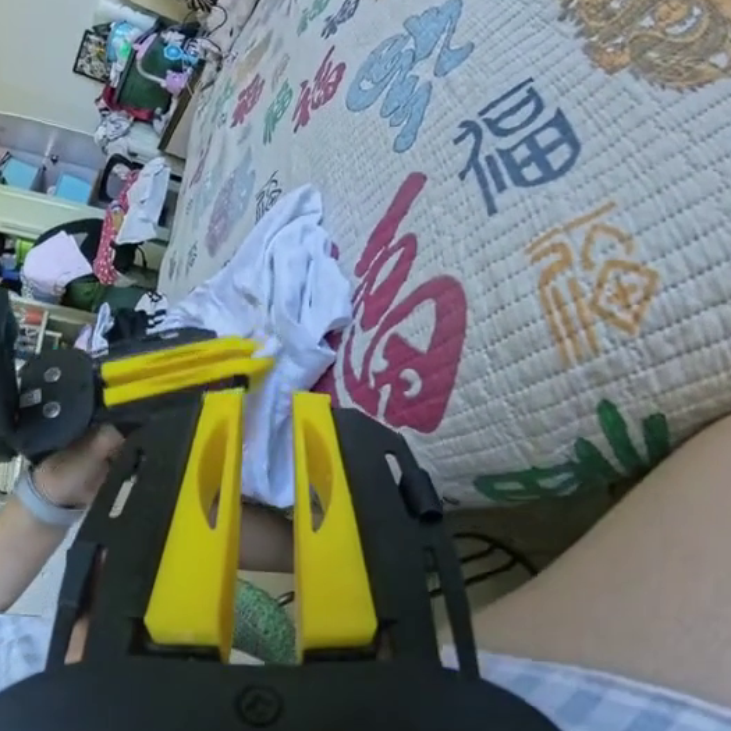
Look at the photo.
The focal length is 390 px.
Input: camera to the point at (x=57, y=330) distance pls
Report lengths in meters. Number only.
Output: 2.12
Input: Is it the case that the point at (x=70, y=268) lies farther from the camera than the point at (x=126, y=535)? (Y/N)
Output: Y
Input: The point at (x=0, y=164) is how far from the camera (meters)? Number only.
Output: 1.94
